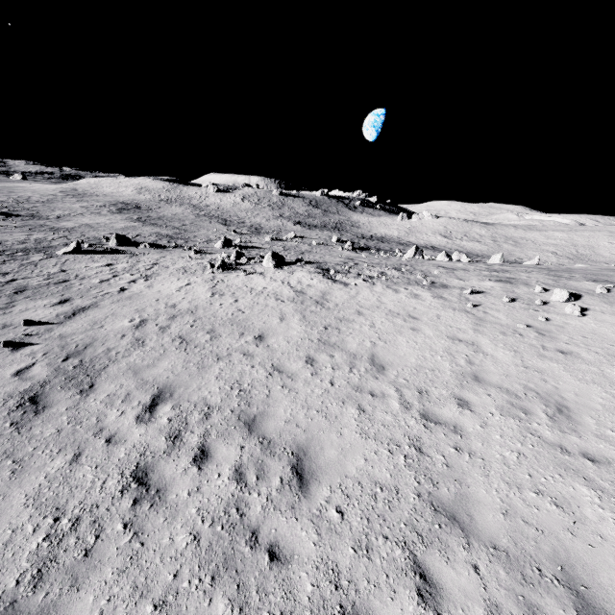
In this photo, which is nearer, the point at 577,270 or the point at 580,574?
the point at 580,574

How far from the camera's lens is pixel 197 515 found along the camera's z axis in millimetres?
4824

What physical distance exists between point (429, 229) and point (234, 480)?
8221 cm

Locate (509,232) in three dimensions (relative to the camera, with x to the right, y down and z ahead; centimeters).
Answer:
(4888, -1823, 7431)

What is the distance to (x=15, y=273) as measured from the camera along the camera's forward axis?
19109 mm

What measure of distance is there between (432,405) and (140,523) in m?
6.13

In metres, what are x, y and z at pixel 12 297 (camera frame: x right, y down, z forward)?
(-14.03, -0.48, 14.65)

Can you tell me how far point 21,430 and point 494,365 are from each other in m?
11.4

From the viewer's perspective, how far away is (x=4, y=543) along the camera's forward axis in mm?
4391

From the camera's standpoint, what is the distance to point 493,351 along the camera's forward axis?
926 cm

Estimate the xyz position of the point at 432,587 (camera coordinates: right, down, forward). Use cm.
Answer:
(162, 361, 396)

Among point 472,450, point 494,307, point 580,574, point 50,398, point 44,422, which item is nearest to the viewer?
point 580,574

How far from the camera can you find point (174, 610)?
3.74 meters

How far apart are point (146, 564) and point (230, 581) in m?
1.19

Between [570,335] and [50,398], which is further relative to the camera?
[570,335]

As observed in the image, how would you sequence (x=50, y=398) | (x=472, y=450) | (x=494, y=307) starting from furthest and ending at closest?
(x=494, y=307) → (x=50, y=398) → (x=472, y=450)

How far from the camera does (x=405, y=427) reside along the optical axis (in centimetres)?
659

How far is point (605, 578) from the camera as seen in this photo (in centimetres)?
404

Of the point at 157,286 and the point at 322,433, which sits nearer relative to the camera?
the point at 322,433

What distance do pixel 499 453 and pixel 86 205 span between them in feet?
272

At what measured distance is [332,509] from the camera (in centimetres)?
492

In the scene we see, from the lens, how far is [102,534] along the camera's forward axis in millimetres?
4531

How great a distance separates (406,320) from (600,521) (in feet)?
24.9
